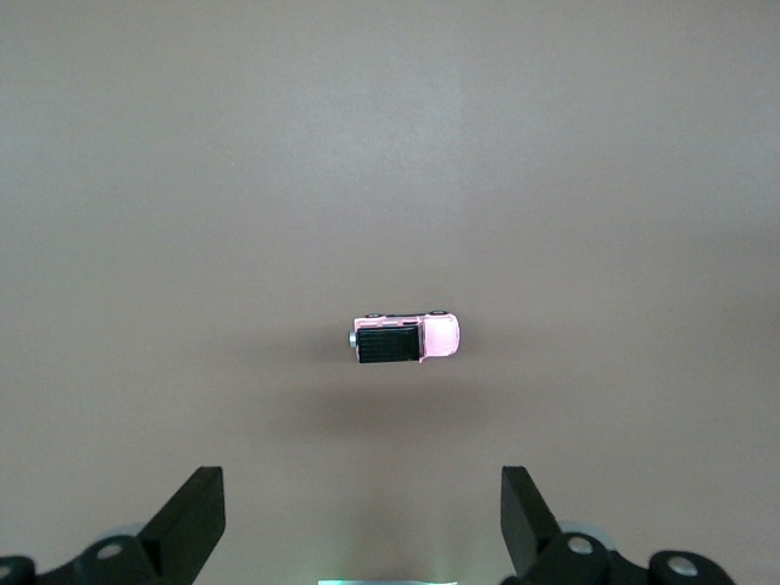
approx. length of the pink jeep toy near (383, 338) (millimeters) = 129
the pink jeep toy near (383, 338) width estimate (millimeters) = 53
